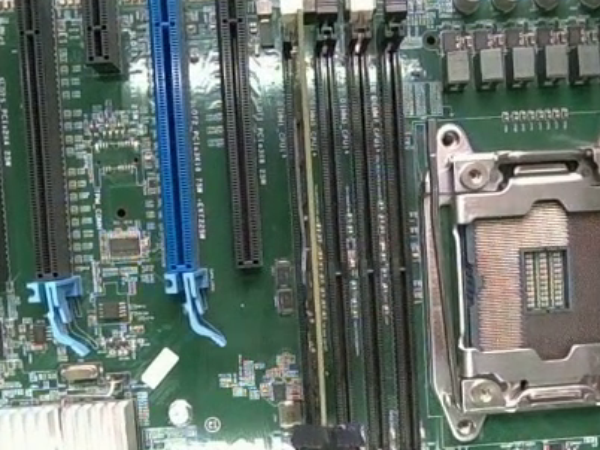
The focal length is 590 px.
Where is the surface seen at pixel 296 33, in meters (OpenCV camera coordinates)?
(-0.001, -0.058, 0.181)

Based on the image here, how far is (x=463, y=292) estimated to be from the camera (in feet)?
0.616

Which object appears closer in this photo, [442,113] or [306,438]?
[306,438]

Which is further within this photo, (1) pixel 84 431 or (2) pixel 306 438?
(1) pixel 84 431

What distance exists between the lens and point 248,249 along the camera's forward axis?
186mm

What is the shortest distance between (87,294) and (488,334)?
130mm

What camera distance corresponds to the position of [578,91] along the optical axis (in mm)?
193

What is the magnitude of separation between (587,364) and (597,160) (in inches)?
2.58

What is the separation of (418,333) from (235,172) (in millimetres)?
78

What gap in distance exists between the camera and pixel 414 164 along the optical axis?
190 mm

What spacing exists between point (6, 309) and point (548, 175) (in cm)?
17.9

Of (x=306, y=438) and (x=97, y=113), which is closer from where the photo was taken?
(x=306, y=438)

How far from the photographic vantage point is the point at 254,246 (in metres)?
0.185

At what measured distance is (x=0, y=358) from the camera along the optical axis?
0.185m

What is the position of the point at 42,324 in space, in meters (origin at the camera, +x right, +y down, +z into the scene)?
(-0.083, 0.032, 0.186)

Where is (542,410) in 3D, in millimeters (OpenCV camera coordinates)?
(80, 61, 190)

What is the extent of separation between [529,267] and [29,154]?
16.3cm

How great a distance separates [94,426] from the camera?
0.177 m

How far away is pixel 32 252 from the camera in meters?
0.187

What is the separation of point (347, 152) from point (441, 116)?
0.033 meters

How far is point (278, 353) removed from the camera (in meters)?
0.188
